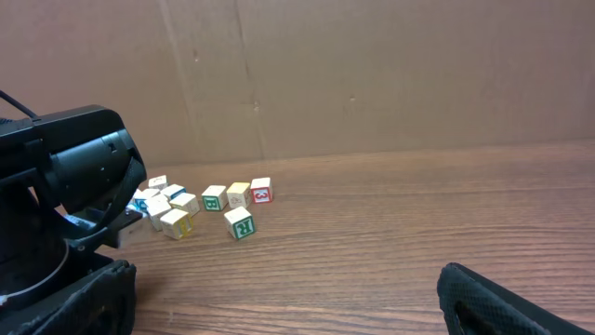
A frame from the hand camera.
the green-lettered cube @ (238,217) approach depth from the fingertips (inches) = 10.6
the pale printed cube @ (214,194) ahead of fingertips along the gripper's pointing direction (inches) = 13.5
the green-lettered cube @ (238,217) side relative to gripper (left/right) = left
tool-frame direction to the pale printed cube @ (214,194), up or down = down
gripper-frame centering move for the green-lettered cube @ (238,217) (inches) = 3.1 left and 6.3 down
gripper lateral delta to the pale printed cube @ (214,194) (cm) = 13.0 left
